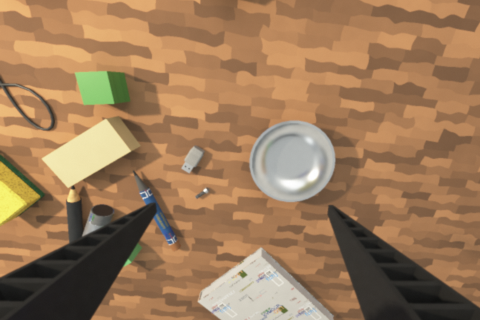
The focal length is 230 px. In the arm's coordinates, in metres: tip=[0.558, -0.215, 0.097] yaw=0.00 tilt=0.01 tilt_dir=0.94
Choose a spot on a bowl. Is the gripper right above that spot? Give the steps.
Bowl: at (292, 161)
Spot straight below the gripper: (253, 135)
Error right in the image ≈ 0.050 m
Error up in the image ≈ -0.032 m
Image right, in the arm's axes = (cos(yaw), sin(yaw)) = (cos(0.00), sin(0.00)) = (1.000, 0.000)
Image up, in the arm's axes = (-sin(yaw), cos(yaw)) = (0.000, 1.000)
Move = error right * image right + error up * image up = 0.050 * (1.000, 0.000) + (-0.032) * (0.000, 1.000) = (0.050, -0.032) m
New position = tip + move = (0.558, -0.215) + (0.050, -0.032) = (0.608, -0.247) m
Length of the move = sqrt(0.050^2 + (-0.032)^2) = 0.059 m
Lined up (within 0.02 m)? 0.059 >= 0.02, so no
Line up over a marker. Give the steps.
Marker: at (159, 215)
Spot straight below the gripper: (253, 135)
Error right in the image ≈ -0.126 m
Error up in the image ≈ -0.110 m
Image right, in the arm's axes = (cos(yaw), sin(yaw)) = (cos(0.00), sin(0.00)) = (1.000, 0.000)
Image up, in the arm's axes = (-sin(yaw), cos(yaw)) = (0.000, 1.000)
Move = error right * image right + error up * image up = -0.126 * (1.000, 0.000) + (-0.110) * (0.000, 1.000) = (-0.126, -0.110) m
New position = tip + move = (0.558, -0.215) + (-0.126, -0.110) = (0.432, -0.325) m
Length of the move = sqrt((-0.126)^2 + (-0.110)^2) = 0.167 m
Already lined up (within 0.02 m)? 0.167 >= 0.02, so no
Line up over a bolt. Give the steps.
Bolt: at (202, 192)
Spot straight below the gripper: (253, 135)
Error right in the image ≈ -0.067 m
Error up in the image ≈ -0.078 m
Image right, in the arm's axes = (cos(yaw), sin(yaw)) = (cos(0.00), sin(0.00)) = (1.000, 0.000)
Image up, in the arm's axes = (-sin(yaw), cos(yaw)) = (0.000, 1.000)
Move = error right * image right + error up * image up = -0.067 * (1.000, 0.000) + (-0.078) * (0.000, 1.000) = (-0.067, -0.078) m
New position = tip + move = (0.558, -0.215) + (-0.067, -0.078) = (0.491, -0.293) m
Length of the move = sqrt((-0.067)^2 + (-0.078)^2) = 0.103 m
Already lined up (within 0.02 m)? 0.103 >= 0.02, so no
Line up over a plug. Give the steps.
Plug: at (193, 158)
Spot straight below the gripper: (253, 135)
Error right in the image ≈ -0.075 m
Error up in the image ≈ -0.029 m
Image right, in the arm's axes = (cos(yaw), sin(yaw)) = (cos(0.00), sin(0.00)) = (1.000, 0.000)
Image up, in the arm's axes = (-sin(yaw), cos(yaw)) = (0.000, 1.000)
Move = error right * image right + error up * image up = -0.075 * (1.000, 0.000) + (-0.029) * (0.000, 1.000) = (-0.075, -0.029) m
New position = tip + move = (0.558, -0.215) + (-0.075, -0.029) = (0.483, -0.244) m
Length of the move = sqrt((-0.075)^2 + (-0.029)^2) = 0.080 m
Already lined up (within 0.02 m)? 0.080 >= 0.02, so no
